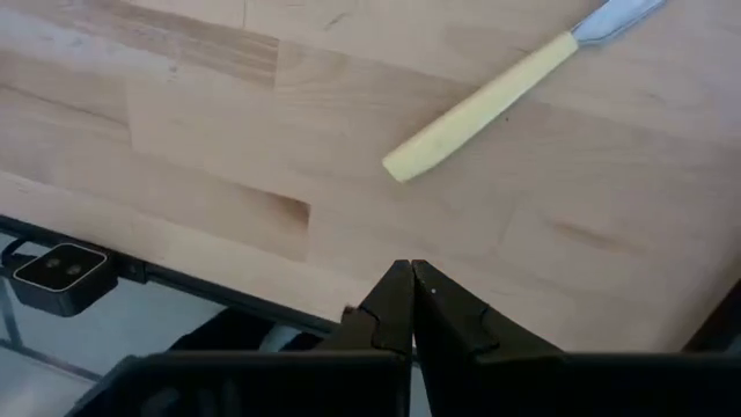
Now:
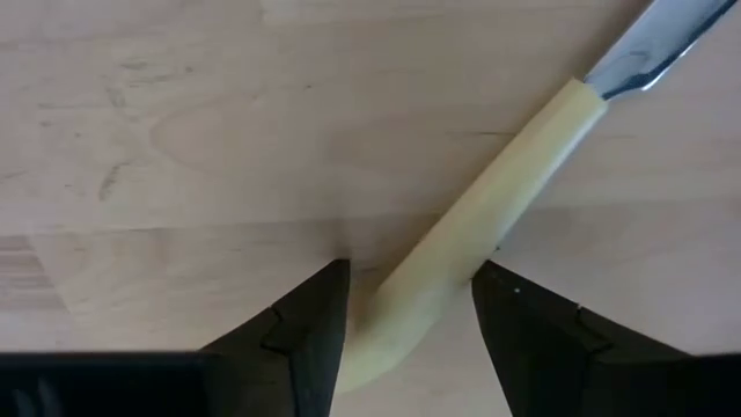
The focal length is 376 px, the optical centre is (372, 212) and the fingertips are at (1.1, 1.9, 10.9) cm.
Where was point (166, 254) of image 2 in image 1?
[341, 70]
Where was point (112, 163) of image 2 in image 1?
[341, 12]
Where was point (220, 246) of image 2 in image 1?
[368, 73]
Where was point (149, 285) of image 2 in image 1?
[323, 87]
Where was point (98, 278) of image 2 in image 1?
[300, 74]
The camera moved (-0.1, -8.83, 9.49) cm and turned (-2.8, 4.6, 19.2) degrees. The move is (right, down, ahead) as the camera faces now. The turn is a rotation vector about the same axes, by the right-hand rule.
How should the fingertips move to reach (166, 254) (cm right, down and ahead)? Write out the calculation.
In image 1: (341, 70)
Lens distortion: small
Corrected for the turn = (341, 70) rotated by (2.8, -4.6, -19.2) degrees = (260, 71)
Shift in y = 71 − 254 = -183 px
Pixels from centre = 71 − 212 = -141 px
Depth = (focal length × move down − pixels from centre × move ahead) / shift = (376 × (-8.83) − (-141) × 9.49) / (-183) = (-3320.08 − (-1338.09)) / (-183) = -1981.99 / (-183) = 10.8 cm
Right of the camera = (x − centre x) × depth / focal length = (166 − 372) × 10.8 / 376 = -5.9 cm
Down from the camera = (y − centre y) × depth / focal length = (254 − 212) × 10.8 / 376 = 1.2 cm
From the fingertips = (right, down, depth) − fingertips = (-5.9, 1.2, 10.8) − (1.1, 1.9, 10.9) = (-7.0, -0.7, -0.1) cm
Is that point where the fingertips would close? no
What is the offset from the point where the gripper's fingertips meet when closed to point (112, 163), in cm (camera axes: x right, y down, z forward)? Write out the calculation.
In image 1: (341, 12)
Lens distortion: small
Corrected for the turn = (341, 12) rotated by (2.8, -4.6, -19.2) degrees = (239, 12)
Shift in y = 12 − 163 = -151 px
Pixels from centre = 12 − 212 = -200 px
Depth = (focal length × move down − pixels from centre × move ahead) / shift = (376 × (-8.83) − (-200) × 9.49) / (-151) = (-3320.08 − (-1898)) / (-151) = -1422.08 / (-151) = 9.4 cm
Right of the camera = (x − centre x) × depth / focal length = (112 − 372) × 9.4 / 376 = -6.5 cm
Down from the camera = (y − centre y) × depth / focal length = (163 − 212) × 9.4 / 376 = -1.2 cm
From the fingertips = (right, down, depth) − fingertips = (-6.5, -1.2, 9.4) − (1.1, 1.9, 10.9) = (-7.6, -3.1, -1.5) cm
Is that point where the fingertips would close? no
